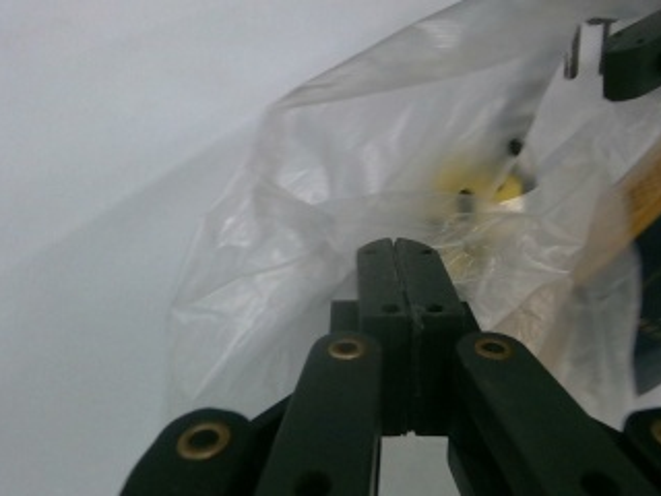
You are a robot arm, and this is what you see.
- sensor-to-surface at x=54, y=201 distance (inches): 7
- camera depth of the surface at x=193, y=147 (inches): 8
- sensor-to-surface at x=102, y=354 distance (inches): 6
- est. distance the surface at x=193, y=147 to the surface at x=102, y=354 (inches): 4
